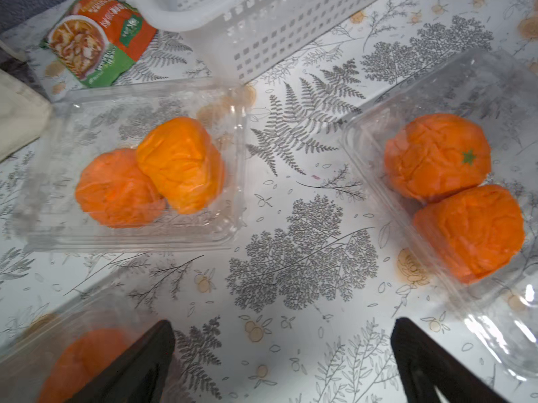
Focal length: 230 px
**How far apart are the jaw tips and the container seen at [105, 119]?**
31.1cm.

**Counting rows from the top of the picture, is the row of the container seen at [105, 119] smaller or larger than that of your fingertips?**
Smaller.

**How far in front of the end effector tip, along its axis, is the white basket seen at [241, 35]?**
17.2cm.

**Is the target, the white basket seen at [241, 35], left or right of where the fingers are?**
Left.

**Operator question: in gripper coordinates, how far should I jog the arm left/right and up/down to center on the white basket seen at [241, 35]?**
3.3cm left, 11.8cm up.

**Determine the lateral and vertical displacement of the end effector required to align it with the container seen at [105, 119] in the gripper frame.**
21.1cm left, 4.6cm up.

